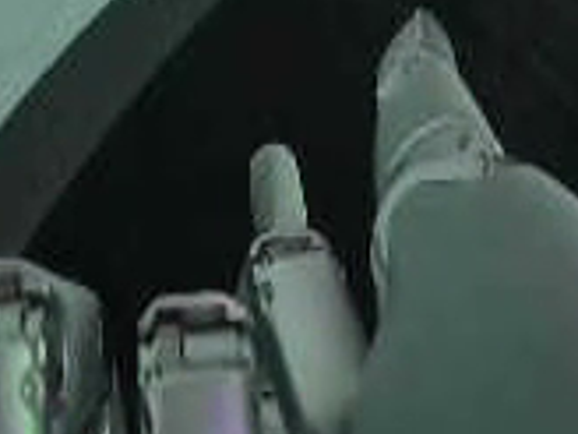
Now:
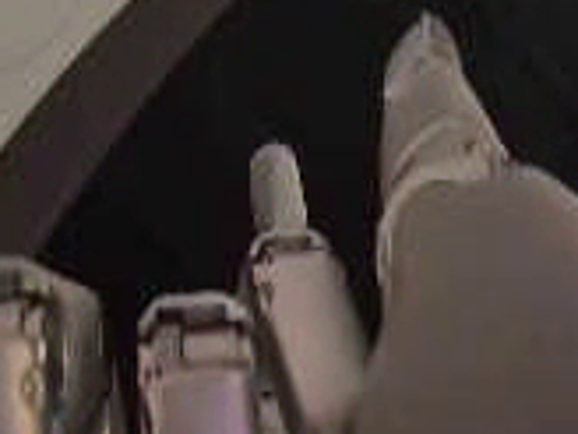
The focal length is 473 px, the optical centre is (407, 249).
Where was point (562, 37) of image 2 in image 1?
[552, 39]
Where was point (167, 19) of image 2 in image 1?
[150, 20]
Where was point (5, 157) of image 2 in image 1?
out of view
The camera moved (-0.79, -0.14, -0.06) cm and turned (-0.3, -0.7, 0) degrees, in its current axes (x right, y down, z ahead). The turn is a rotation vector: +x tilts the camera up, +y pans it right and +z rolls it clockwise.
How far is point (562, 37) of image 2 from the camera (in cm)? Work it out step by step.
Match in image 1: (552, 39)
Lens distortion: too large to triangulate
Estimated depth ≈ 97.3 cm
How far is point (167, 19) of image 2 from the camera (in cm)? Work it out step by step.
Match in image 1: (150, 20)
Lens distortion: too large to triangulate
Estimated depth ≈ 25.5 cm
